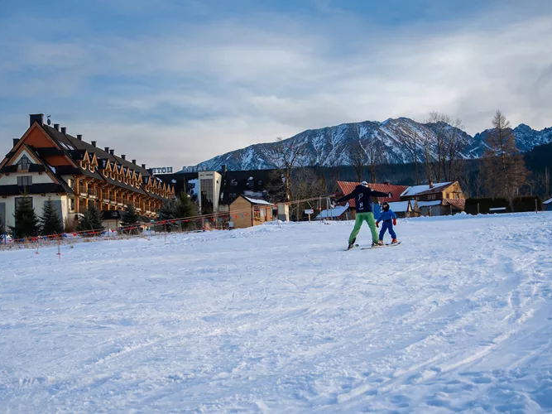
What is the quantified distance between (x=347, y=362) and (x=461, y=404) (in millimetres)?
1431

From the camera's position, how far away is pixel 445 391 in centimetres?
447

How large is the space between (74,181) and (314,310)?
174 feet

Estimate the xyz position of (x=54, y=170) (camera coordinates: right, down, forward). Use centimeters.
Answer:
(-2318, -385, 5520)

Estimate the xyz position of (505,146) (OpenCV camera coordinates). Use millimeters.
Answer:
(25255, -6700, 58239)

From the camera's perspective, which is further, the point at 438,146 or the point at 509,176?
the point at 438,146

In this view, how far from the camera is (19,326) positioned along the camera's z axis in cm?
769

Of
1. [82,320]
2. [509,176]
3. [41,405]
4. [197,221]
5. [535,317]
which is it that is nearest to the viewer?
[41,405]

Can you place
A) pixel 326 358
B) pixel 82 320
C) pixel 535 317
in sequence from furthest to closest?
1. pixel 82 320
2. pixel 535 317
3. pixel 326 358

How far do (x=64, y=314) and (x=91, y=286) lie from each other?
2750mm

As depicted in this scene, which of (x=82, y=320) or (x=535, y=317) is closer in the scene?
(x=535, y=317)

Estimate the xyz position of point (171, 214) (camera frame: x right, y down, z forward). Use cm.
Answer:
(-823, 62, 4168)

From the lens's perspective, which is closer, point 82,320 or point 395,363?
point 395,363

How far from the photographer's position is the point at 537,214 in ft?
91.2

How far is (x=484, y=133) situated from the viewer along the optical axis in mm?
63552

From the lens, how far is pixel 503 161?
57677 millimetres

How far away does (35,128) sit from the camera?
56573mm

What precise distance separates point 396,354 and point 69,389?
3270 mm

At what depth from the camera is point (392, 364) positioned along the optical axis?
5.23m

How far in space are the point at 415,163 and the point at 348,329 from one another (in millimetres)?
67755

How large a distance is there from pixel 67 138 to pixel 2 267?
5124 cm

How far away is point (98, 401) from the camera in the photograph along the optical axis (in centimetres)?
473

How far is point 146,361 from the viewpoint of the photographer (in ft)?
19.1
